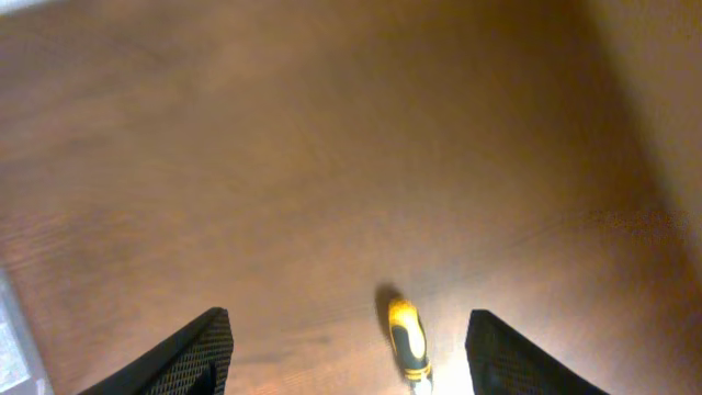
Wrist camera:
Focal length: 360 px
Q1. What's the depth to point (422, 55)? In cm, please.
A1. Around 35.9 cm

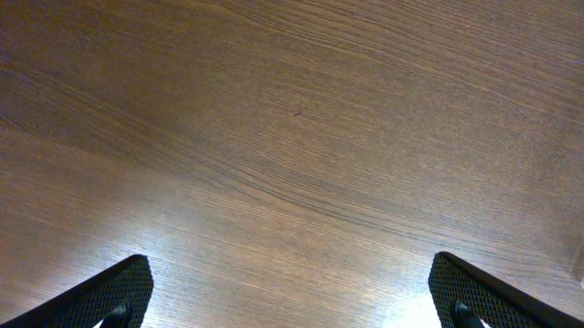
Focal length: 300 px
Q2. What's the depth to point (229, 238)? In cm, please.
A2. Around 32.9 cm

